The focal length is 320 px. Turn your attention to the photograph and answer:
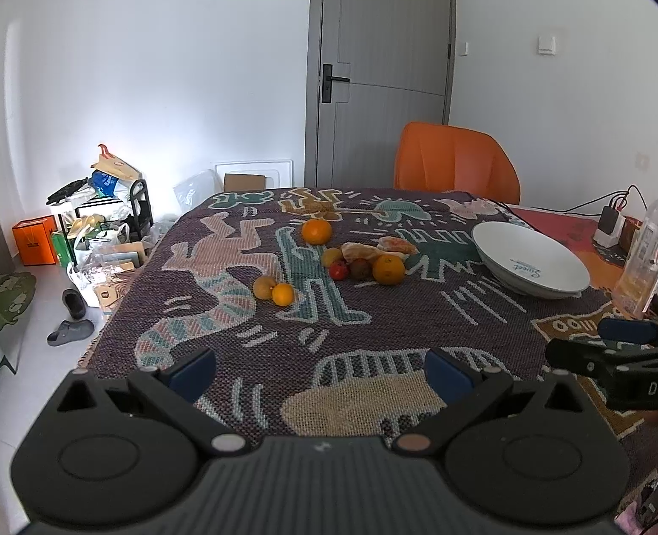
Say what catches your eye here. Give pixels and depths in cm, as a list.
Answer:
- small red fruit (338, 270): 37.8 cm
- lone orange (316, 231): 44.6 cm
- dark round fruit (360, 268): 37.8 cm
- patterned tablecloth (368, 331): 30.7 cm

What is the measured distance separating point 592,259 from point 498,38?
1.294 meters

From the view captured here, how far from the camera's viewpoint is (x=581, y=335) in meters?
0.292

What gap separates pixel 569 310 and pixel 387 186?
1.705 m

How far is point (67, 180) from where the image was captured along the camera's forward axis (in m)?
1.549

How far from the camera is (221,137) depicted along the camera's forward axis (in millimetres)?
1649

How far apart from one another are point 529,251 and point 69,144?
2398 millimetres

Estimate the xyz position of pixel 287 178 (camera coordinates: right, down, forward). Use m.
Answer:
(-0.244, -0.526, 1.816)

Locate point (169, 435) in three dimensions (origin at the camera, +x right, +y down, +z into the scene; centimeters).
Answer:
(-3.5, 3.6, 5.5)

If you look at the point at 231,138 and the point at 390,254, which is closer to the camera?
the point at 390,254

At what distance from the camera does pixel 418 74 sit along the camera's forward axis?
1.594 m

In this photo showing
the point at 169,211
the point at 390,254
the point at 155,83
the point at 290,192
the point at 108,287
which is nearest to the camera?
the point at 390,254

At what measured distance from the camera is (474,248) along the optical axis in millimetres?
478

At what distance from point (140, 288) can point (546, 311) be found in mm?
513

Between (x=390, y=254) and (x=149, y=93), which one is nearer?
(x=390, y=254)

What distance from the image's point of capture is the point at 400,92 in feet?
5.405

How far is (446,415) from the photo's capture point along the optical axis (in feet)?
0.221

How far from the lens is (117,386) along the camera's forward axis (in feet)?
0.246
